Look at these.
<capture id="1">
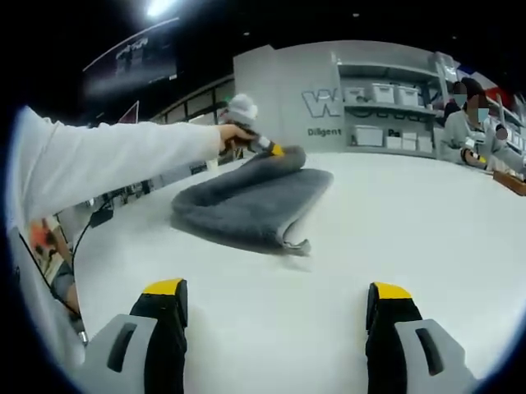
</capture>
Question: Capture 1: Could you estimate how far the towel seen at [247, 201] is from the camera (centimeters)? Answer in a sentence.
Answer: The towel seen at [247, 201] lies at roughly 28.5 cm from the camera.

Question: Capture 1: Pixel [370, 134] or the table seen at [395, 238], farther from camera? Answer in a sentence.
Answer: Out of pixel [370, 134] and the table seen at [395, 238], the one further from the camera is pixel [370, 134].

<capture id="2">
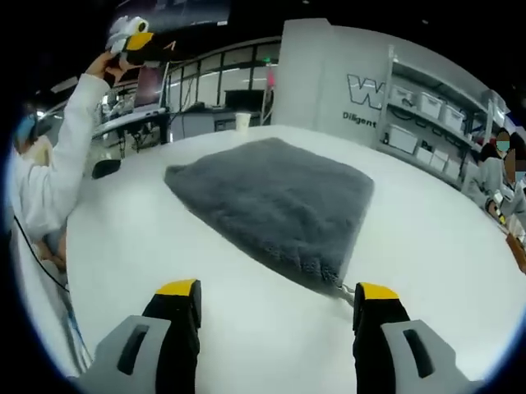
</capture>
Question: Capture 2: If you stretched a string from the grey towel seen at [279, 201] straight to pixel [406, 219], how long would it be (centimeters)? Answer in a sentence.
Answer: Going straight from the grey towel seen at [279, 201] to pixel [406, 219] covers 24.7 cm.

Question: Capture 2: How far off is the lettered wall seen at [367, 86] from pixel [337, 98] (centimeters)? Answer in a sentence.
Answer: Between pixel [337, 98] and the lettered wall seen at [367, 86], the distance is 51.5 cm.

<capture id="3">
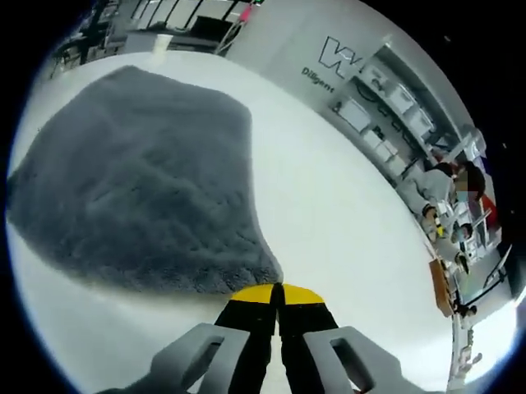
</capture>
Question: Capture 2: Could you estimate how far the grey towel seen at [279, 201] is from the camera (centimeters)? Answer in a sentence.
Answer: The grey towel seen at [279, 201] appears at a camera distance of 23.5 cm.

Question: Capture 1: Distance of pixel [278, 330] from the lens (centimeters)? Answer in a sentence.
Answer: The range from the camera to pixel [278, 330] is 9.4 cm.

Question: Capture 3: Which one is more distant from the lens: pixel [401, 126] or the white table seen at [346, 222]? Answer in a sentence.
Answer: As for pixel [401, 126] and the white table seen at [346, 222], the farther away is pixel [401, 126].

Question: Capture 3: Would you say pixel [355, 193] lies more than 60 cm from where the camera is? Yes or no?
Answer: no

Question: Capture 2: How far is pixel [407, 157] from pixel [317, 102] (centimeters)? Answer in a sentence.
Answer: From pixel [407, 157] to pixel [317, 102] it is 151.0 cm.

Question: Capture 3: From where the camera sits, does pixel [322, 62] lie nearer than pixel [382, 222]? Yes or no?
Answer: no

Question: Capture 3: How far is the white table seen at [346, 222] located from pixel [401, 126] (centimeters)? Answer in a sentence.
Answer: A string stretched from the white table seen at [346, 222] to pixel [401, 126] would measure 254.7 cm.

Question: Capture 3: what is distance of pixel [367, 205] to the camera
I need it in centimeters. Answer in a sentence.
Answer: Pixel [367, 205] appears at a camera distance of 38.4 cm.

